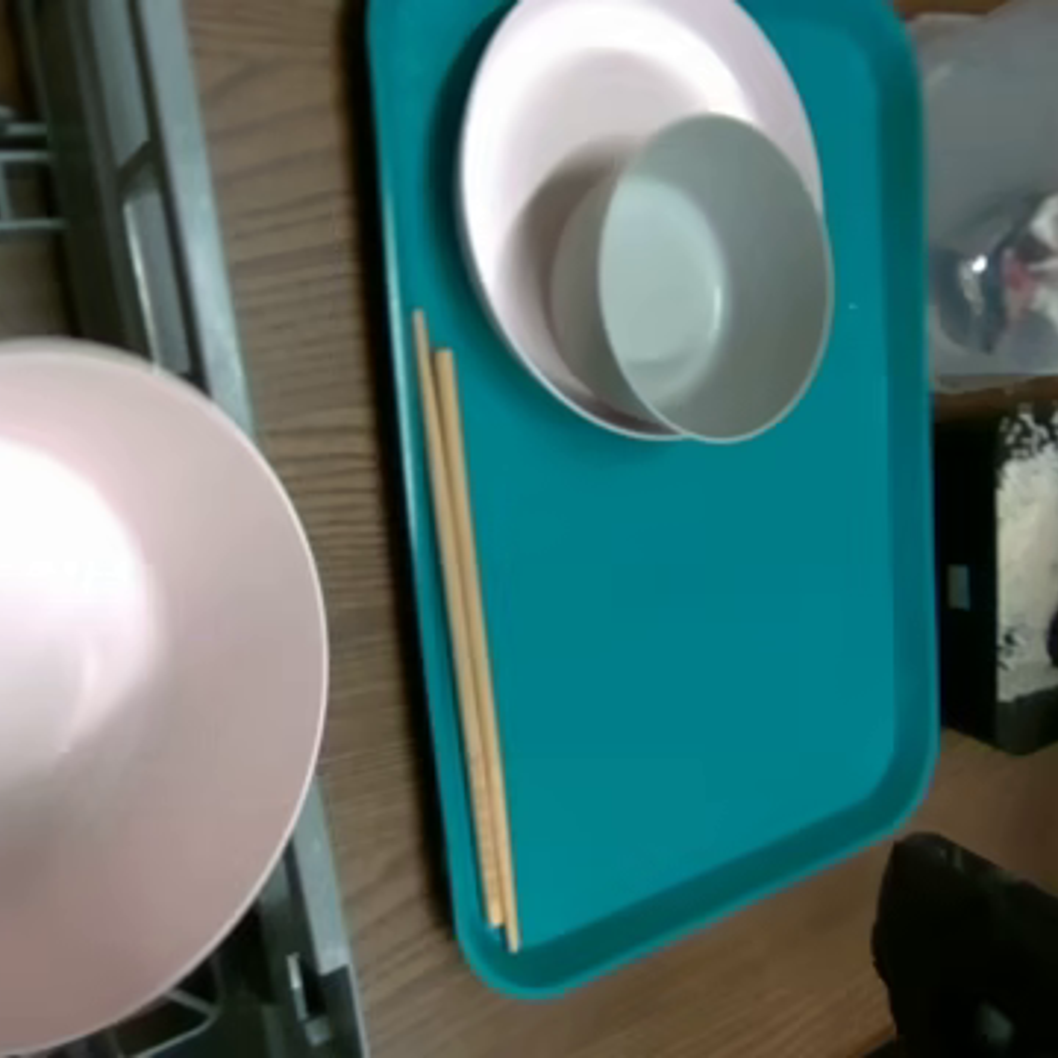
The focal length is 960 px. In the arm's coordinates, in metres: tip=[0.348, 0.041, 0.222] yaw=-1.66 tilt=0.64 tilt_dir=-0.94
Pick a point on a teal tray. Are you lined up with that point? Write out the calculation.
Teal tray: pixel (706, 574)
Going straight down, the gripper lands at: (139, 664)
Offset right in the picture ≈ 0.276 m
Offset up in the picture ≈ -0.001 m
Picture right, in the arm's axes = (cos(yaw), sin(yaw)) = (cos(-1.66), sin(-1.66)) = (-0.089, -0.996)
Picture up, in the arm's axes = (-sin(yaw), cos(yaw)) = (0.996, -0.089)
Move = offset right × picture right + offset up × picture up = 0.276 × (-0.089, -0.996) + (-0.001) × (0.996, -0.089) = (-0.026, -0.275) m
Goal = tip + move = (0.348, 0.041) + (-0.026, -0.275) = (0.322, -0.234) m
Length of the move = √((-0.026)² + (-0.275)²) = 0.276 m
Lined up (within 0.02 m)? 0.276 ≥ 0.02, so no
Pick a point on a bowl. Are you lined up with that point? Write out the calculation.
Bowl: pixel (695, 268)
Going straight down, the gripper lands at: (139, 664)
Offset right in the picture ≈ 0.256 m
Offset up in the picture ≈ 0.131 m
Picture right, in the arm's axes = (cos(yaw), sin(yaw)) = (cos(-1.66), sin(-1.66)) = (-0.089, -0.996)
Picture up, in the arm's axes = (-sin(yaw), cos(yaw)) = (0.996, -0.089)
Move = offset right × picture right + offset up × picture up = 0.256 × (-0.089, -0.996) + 0.131 × (0.996, -0.089) = (0.108, -0.267) m
Goal = tip + move = (0.348, 0.041) + (0.108, -0.267) = (0.456, -0.226) m
Length of the move = √(0.108² + (-0.267)²) = 0.288 m
Lined up (within 0.02 m)? 0.288 ≥ 0.02, so no
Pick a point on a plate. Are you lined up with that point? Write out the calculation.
Plate: pixel (603, 69)
Going straight down, the gripper lands at: (139, 664)
Offset right in the picture ≈ 0.203 m
Offset up in the picture ≈ 0.203 m
Picture right, in the arm's axes = (cos(yaw), sin(yaw)) = (cos(-1.66), sin(-1.66)) = (-0.089, -0.996)
Picture up, in the arm's axes = (-sin(yaw), cos(yaw)) = (0.996, -0.089)
Move = offset right × picture right + offset up × picture up = 0.203 × (-0.089, -0.996) + 0.203 × (0.996, -0.089) = (0.184, -0.220) m
Goal = tip + move = (0.348, 0.041) + (0.184, -0.220) = (0.532, -0.179) m
Length of the move = √(0.184² + (-0.220)²) = 0.287 m
Lined up (within 0.02 m)? 0.287 ≥ 0.02, so no
